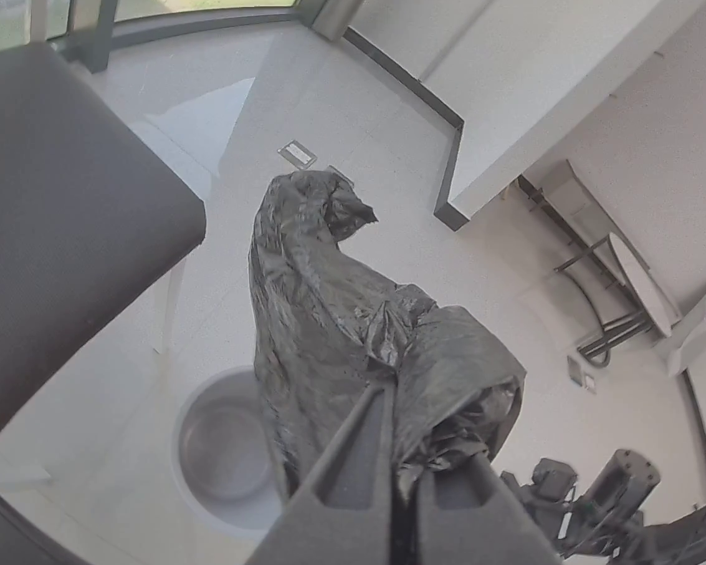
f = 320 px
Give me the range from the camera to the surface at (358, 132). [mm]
1356 mm.
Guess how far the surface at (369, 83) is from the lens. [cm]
It's about 170.7 cm away.
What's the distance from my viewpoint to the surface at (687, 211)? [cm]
The depth is 173.4 cm.
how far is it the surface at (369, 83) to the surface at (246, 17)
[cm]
Straight line: 81.6 cm.
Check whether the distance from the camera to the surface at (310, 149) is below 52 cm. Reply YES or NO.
NO
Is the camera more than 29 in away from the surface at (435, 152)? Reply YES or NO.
YES
